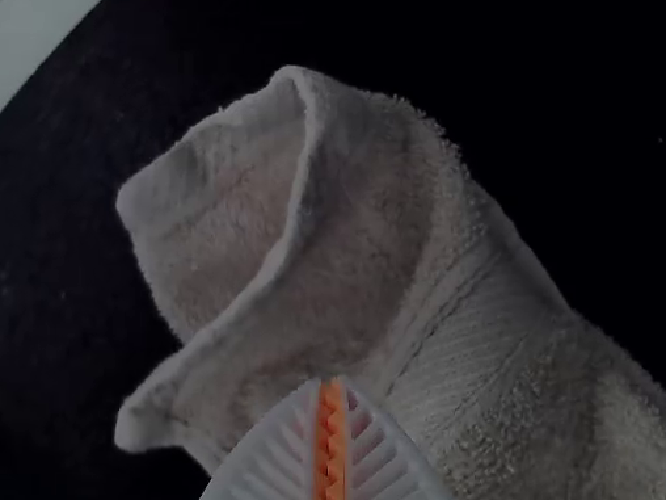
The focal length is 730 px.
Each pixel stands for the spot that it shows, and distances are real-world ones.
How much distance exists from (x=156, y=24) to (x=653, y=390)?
0.986ft

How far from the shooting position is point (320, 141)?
158mm

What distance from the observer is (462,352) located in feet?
0.582

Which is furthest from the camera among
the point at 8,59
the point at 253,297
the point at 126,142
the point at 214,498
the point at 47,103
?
the point at 8,59

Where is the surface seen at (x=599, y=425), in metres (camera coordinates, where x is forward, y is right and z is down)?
(0.175, 0.071, 0.046)

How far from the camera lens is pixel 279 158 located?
18.0 centimetres

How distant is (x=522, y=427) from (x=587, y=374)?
2.5 centimetres

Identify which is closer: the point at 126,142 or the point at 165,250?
the point at 165,250

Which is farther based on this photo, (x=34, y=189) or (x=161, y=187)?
(x=34, y=189)

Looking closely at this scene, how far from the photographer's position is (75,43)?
392mm

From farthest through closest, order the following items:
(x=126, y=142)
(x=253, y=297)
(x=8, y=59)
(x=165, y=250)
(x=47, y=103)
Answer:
1. (x=8, y=59)
2. (x=47, y=103)
3. (x=126, y=142)
4. (x=165, y=250)
5. (x=253, y=297)

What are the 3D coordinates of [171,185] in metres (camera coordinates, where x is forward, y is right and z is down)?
(0.187, -0.043, -0.017)

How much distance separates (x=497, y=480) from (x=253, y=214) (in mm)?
92

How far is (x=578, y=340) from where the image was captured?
0.184 m

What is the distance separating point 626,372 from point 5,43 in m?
0.477

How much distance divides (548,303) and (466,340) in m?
0.027

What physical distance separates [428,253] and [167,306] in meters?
0.072

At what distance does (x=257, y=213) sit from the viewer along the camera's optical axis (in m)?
0.186

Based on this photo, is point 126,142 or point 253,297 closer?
point 253,297

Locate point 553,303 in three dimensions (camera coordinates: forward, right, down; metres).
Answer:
(0.187, 0.060, 0.014)

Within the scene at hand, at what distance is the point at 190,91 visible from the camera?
320 millimetres

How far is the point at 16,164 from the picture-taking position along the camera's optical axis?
1.213ft

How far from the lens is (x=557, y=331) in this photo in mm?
182
